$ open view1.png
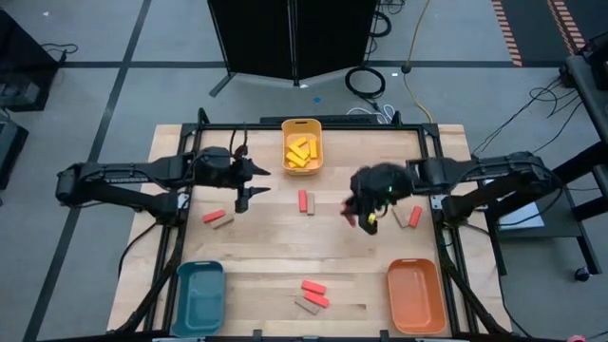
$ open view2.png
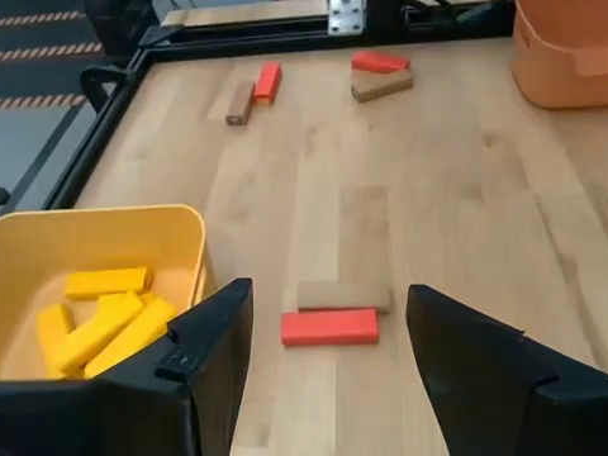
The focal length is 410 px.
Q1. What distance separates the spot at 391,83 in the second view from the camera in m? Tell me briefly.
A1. About 0.515 m from the camera.

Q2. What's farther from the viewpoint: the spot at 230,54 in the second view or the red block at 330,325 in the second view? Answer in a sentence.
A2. The spot at 230,54 in the second view lies farther out.

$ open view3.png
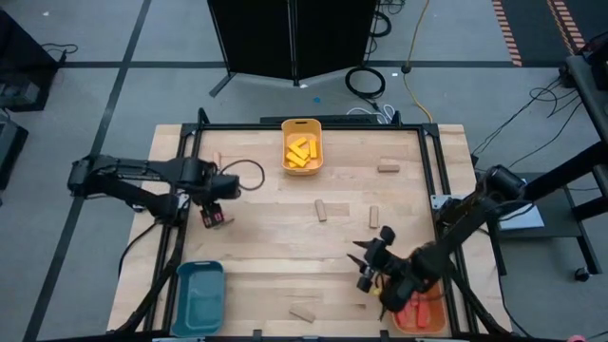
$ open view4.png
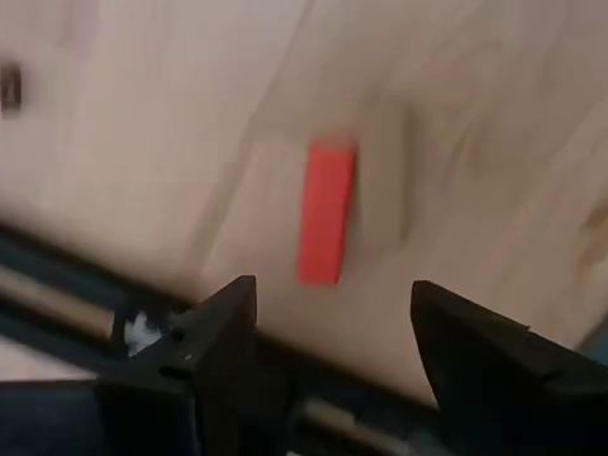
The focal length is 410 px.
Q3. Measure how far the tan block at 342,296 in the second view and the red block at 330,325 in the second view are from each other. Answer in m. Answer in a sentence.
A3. The distance is about 0.032 m.

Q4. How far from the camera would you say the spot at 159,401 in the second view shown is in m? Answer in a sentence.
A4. I'd estimate 0.046 m.

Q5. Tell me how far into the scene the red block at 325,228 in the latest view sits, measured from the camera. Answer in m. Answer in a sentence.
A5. I'd say 0.209 m.

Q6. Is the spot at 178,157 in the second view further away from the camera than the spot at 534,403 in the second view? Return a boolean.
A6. true

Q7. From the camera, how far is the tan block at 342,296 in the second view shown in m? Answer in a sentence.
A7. The depth is 0.343 m.

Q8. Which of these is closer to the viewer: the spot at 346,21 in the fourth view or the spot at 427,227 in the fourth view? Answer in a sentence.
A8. It looks like the spot at 346,21 in the fourth view is nearer.

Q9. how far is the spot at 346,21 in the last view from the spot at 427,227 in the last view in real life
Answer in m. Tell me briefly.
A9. Looks like 0.110 m.

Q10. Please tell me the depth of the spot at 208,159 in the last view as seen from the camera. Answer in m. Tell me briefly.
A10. Around 0.216 m.

